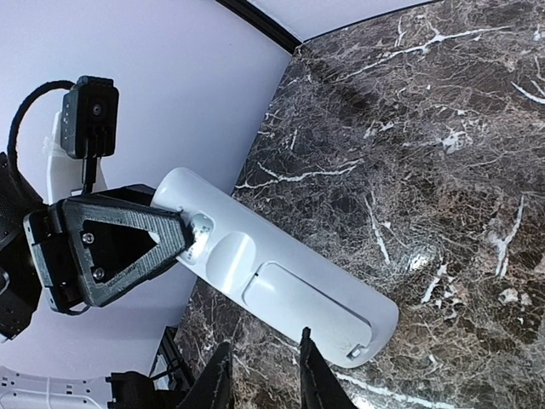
depth of the spot at 252,382
Use centimetres.
Answer:
34.4 centimeters
is the spot at 285,107 behind the spot at 468,256 depth-wise
True or false?
Answer:
true
Estimate the distance from the camera to the spot at 290,139. Use centimetres.
Answer:
47.5 centimeters
